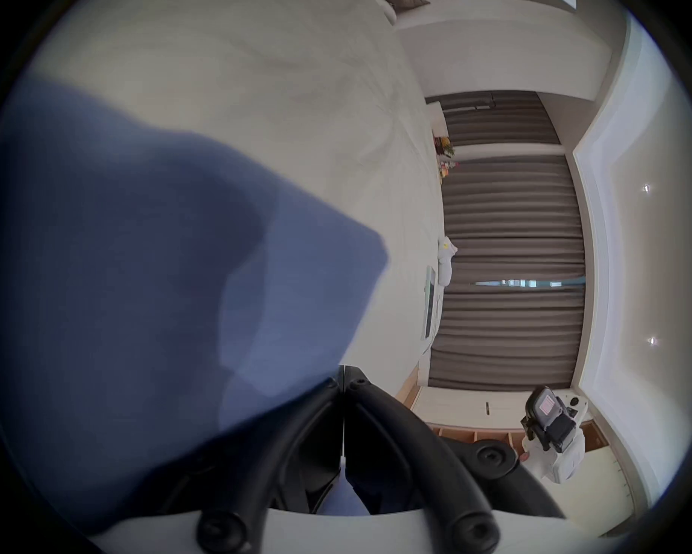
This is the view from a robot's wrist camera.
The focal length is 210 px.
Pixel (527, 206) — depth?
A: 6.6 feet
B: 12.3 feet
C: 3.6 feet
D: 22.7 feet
A
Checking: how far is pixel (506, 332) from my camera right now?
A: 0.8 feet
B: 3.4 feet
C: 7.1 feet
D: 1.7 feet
C
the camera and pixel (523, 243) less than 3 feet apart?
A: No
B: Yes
A
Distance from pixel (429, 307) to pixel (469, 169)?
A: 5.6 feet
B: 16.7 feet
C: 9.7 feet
C
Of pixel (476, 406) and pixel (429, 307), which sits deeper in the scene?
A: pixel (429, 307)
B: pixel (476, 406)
B
